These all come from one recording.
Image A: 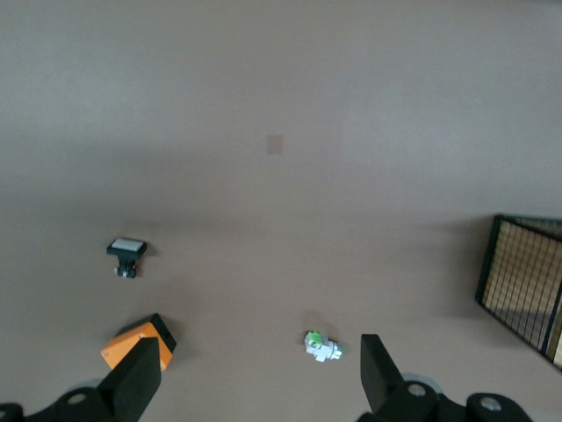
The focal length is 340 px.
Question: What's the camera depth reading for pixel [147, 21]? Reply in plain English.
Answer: From where the picture was taken, pixel [147, 21] is about 0.473 m away.

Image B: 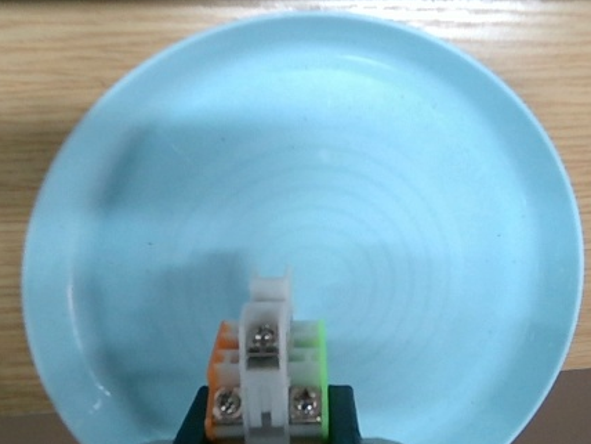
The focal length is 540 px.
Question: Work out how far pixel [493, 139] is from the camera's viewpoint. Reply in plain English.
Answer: The distance between the camera and pixel [493, 139] comes out to 0.177 m.

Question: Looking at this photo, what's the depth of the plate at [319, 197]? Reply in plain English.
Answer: The estimated depth of the plate at [319, 197] from the camera is 0.183 m.

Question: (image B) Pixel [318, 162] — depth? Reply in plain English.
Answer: By my estimate, pixel [318, 162] is 0.179 m from the camera.

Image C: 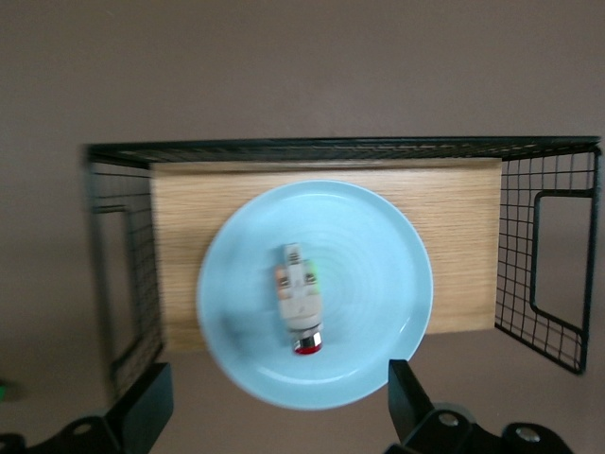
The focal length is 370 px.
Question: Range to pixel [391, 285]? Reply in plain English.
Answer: The depth of pixel [391, 285] is 0.304 m.

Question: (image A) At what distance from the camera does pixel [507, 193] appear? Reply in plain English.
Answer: The estimated depth of pixel [507, 193] from the camera is 0.540 m.

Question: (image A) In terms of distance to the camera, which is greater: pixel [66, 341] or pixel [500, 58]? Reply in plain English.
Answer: Of pixel [66, 341] and pixel [500, 58], the one sitting further away is pixel [66, 341].

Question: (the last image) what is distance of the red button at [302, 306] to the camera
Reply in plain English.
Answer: The picture puts the red button at [302, 306] at a depth of 0.269 m.

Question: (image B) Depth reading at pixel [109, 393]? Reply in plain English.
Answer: Pixel [109, 393] lies at roughly 0.188 m from the camera.

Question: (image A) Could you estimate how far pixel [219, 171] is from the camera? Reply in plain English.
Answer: Pixel [219, 171] appears at a camera distance of 0.523 m.

